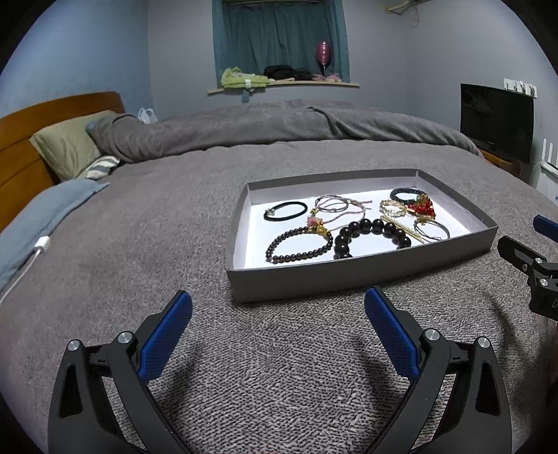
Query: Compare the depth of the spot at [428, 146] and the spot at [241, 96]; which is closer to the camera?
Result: the spot at [428, 146]
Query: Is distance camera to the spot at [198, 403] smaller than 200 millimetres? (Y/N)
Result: Y
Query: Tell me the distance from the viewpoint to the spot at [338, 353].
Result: around 116 millimetres
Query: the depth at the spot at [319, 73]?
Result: around 2228 millimetres
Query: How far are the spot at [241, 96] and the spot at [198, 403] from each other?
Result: around 2357 millimetres
